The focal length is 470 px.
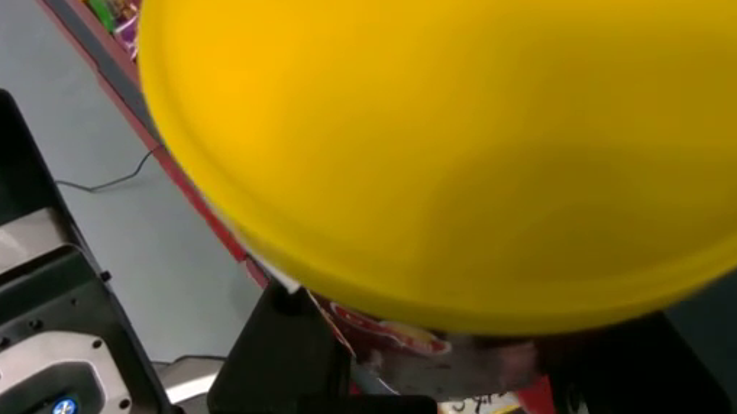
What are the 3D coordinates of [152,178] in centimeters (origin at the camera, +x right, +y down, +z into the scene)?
(-61.4, -8.0, 139.3)

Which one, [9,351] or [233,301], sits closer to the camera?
[9,351]

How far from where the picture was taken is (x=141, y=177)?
1.400 meters

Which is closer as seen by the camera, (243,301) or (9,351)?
(9,351)

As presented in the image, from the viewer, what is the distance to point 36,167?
51.2 cm

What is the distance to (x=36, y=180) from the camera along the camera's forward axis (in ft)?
1.657

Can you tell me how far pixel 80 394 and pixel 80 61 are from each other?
1.545 meters

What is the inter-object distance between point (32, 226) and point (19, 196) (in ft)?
0.193

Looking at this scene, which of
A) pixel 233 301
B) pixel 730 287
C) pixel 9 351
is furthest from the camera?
pixel 233 301

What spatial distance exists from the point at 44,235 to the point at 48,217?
0.066 ft

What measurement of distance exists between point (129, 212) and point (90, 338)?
3.345 ft

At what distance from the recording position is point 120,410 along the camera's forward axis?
39.8 centimetres

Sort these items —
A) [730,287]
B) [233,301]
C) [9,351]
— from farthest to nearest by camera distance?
[233,301]
[9,351]
[730,287]

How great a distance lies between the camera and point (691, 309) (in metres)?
0.235

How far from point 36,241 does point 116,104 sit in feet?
3.989

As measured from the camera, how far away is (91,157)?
143.6 cm

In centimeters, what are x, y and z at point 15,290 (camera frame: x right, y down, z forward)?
(-30.3, 7.1, 43.0)

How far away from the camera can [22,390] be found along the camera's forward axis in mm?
409

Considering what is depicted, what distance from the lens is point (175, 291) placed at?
123.4cm

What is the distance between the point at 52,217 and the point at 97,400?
17.8cm

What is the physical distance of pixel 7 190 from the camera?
1.626ft

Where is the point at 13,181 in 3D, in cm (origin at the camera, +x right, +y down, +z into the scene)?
(-35.7, -2.6, 50.1)
